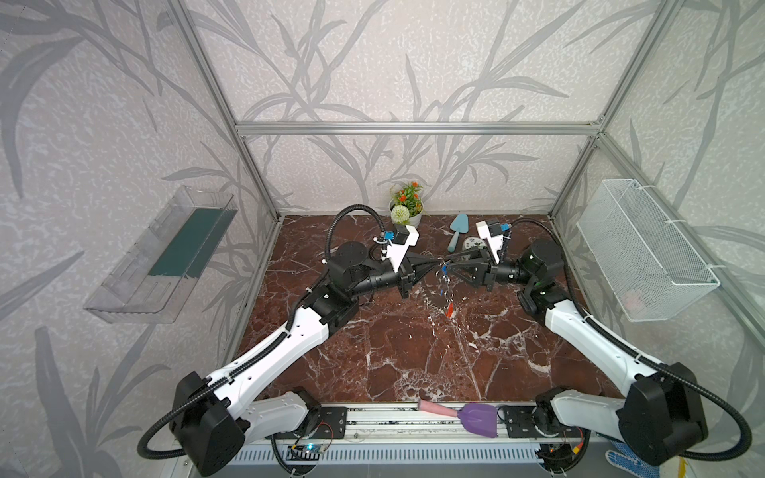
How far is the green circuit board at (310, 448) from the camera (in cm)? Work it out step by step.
Endpoints: (295, 448), (325, 448)
Real size ≈ 7.5 cm
Size in the image = 325 − 295 = 30 px
Focal length ≈ 290 px
Distance = focal length × real size / size in the image = 290 × 7.5 / 30 = 72.5 cm
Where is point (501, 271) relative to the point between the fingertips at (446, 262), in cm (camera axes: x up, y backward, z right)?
-1.6, 3.3, 11.2
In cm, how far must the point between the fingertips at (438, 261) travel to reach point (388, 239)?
13.7
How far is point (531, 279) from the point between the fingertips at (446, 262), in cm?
17.9
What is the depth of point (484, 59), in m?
0.84
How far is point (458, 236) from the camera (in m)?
1.15
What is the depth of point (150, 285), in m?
0.65
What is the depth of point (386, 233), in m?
0.55
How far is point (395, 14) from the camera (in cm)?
75.6
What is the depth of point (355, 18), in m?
0.76
